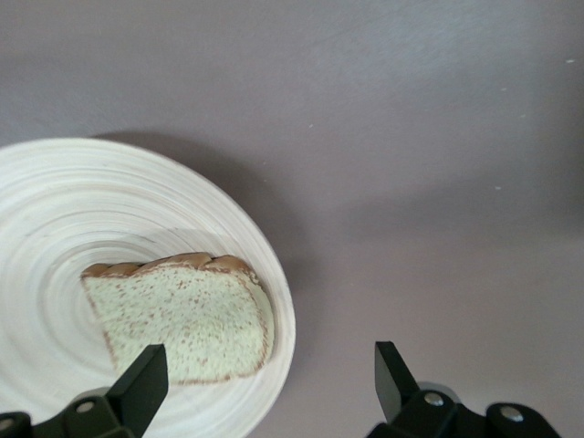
gripper to the bread near (x=178, y=319): go left or go right? Answer in a sentence.
=> From the hand's current position, the bread near (x=178, y=319) is to the left.
how far is the bread near (x=178, y=319) in front of gripper along the direction its pointing
Answer in a sentence.
=> In the pointing direction, the distance still to close between the jaws and the bread near (x=178, y=319) is 102 mm.
